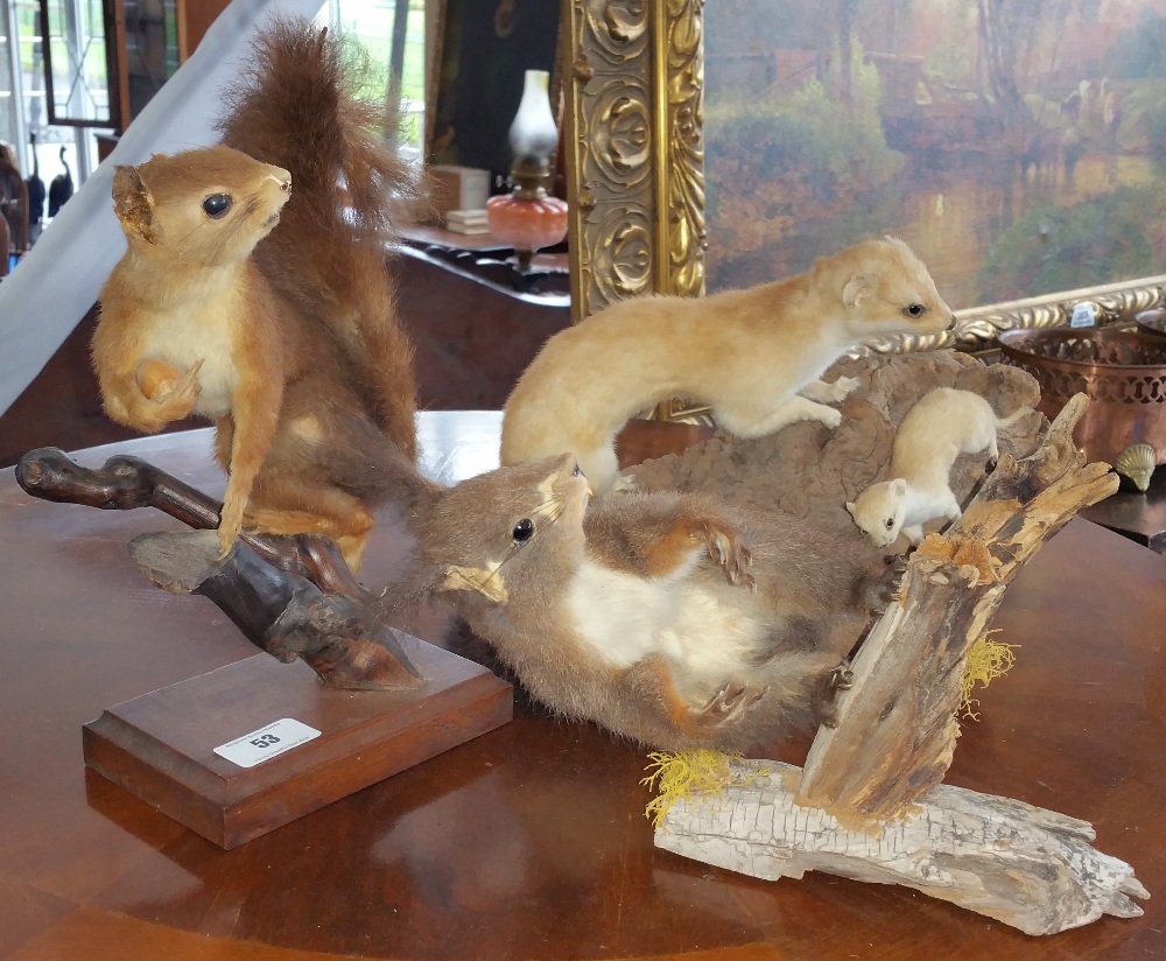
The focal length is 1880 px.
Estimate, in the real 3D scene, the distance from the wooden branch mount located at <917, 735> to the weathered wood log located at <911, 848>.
4.0cm
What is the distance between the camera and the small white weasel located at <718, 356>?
87.1cm
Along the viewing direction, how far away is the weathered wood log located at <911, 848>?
66.4cm
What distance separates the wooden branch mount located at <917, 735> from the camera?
67.6cm
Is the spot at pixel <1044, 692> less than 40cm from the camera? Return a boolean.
false
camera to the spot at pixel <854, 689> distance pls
67.8cm
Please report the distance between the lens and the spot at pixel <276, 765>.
70.0cm
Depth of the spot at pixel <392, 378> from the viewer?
74.2cm
